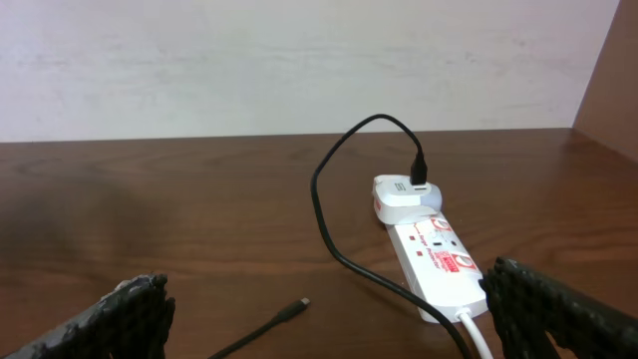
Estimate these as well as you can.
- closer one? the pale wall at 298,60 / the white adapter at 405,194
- The white adapter
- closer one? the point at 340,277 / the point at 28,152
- The point at 340,277
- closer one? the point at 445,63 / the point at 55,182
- The point at 55,182
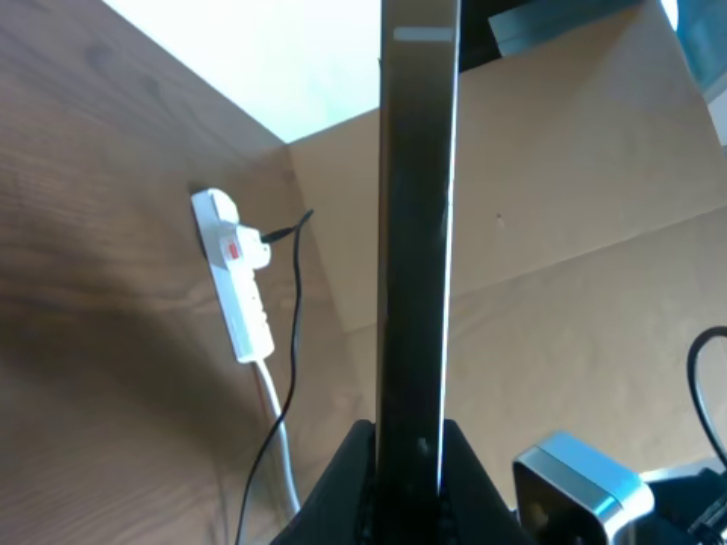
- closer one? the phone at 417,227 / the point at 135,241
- The phone at 417,227
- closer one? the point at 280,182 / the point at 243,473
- The point at 243,473
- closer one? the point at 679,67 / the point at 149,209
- The point at 149,209
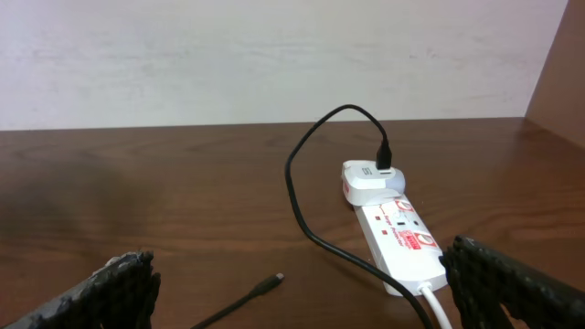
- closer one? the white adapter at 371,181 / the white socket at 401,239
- The white socket
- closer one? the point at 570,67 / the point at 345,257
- The point at 345,257
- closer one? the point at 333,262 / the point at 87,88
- The point at 333,262
